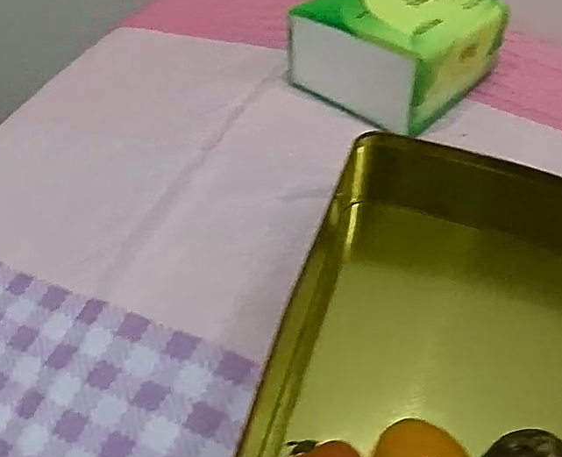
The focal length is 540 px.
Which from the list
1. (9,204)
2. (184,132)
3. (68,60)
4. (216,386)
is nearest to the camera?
(216,386)

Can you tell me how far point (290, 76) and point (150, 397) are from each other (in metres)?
0.24

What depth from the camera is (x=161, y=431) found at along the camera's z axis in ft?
0.67

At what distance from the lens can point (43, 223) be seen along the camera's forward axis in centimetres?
28.9

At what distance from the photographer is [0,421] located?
0.21 metres

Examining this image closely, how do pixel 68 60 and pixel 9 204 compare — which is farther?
pixel 68 60

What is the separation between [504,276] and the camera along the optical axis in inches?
10.02

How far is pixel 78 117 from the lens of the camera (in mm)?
359

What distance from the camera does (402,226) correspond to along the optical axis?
0.28m

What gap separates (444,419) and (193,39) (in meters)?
0.35

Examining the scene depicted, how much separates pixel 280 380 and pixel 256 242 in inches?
3.84

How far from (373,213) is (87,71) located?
0.867ft

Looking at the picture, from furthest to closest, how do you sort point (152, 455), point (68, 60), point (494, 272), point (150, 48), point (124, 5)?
point (68, 60), point (124, 5), point (150, 48), point (494, 272), point (152, 455)

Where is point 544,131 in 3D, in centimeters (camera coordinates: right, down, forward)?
(18.3, -7.6, 34.8)

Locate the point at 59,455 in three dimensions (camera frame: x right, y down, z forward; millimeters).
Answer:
(-94, 91, 198)

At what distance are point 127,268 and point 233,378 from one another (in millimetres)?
84

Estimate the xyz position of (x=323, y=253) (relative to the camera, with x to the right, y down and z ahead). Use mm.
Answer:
(17, 10, 222)

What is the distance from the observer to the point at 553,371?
21.9 centimetres

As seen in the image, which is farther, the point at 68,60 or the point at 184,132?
the point at 68,60

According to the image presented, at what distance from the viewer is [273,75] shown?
1.253 ft

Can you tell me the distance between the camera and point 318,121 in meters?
0.34

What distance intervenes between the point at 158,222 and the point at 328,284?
0.10 meters
